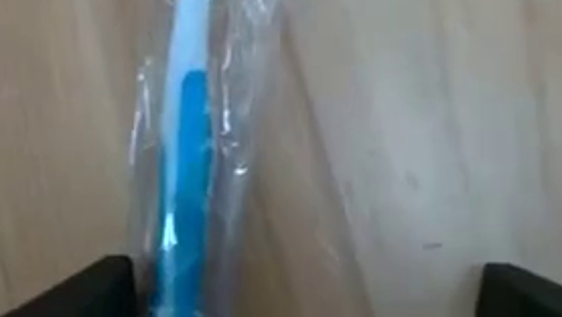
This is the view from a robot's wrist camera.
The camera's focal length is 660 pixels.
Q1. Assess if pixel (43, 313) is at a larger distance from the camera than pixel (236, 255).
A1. no

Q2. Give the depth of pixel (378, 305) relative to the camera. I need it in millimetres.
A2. 103mm

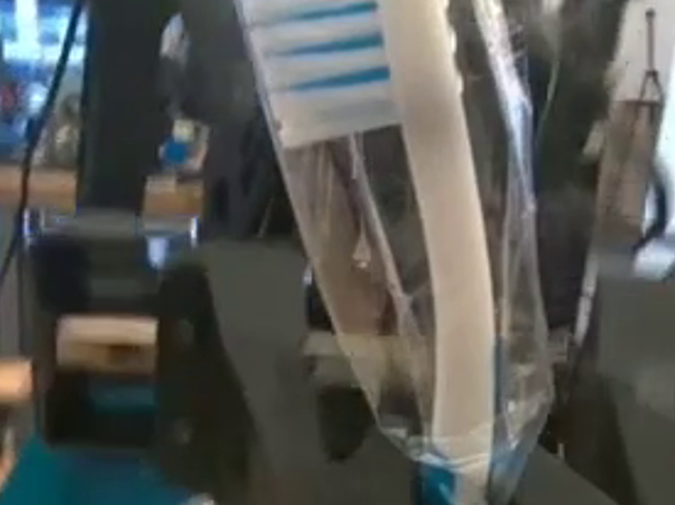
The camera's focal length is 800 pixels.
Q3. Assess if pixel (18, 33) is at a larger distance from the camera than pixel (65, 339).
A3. yes

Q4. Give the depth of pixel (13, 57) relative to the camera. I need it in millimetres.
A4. 3964mm

